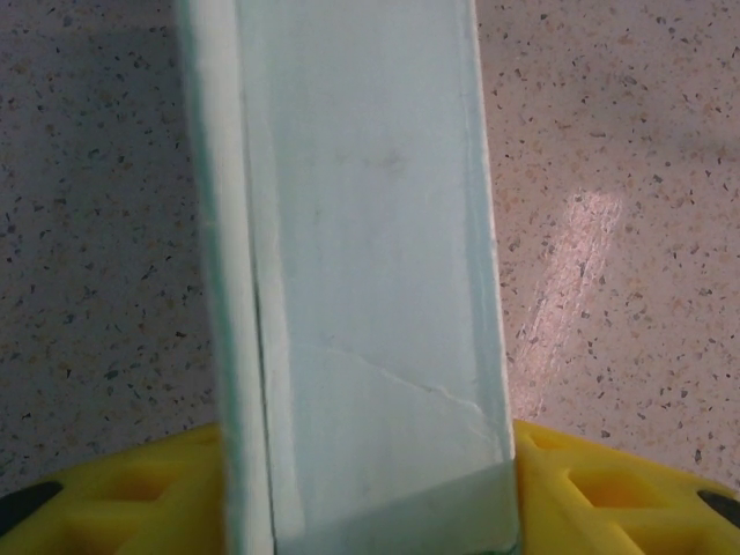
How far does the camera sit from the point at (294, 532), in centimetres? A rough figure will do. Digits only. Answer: 6
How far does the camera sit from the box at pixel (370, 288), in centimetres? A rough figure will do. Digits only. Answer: 7
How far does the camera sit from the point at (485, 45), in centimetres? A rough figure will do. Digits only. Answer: 18
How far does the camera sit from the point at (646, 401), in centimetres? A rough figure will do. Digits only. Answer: 18
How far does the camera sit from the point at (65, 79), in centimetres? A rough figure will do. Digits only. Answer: 17
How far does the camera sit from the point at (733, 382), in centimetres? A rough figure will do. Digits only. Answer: 18
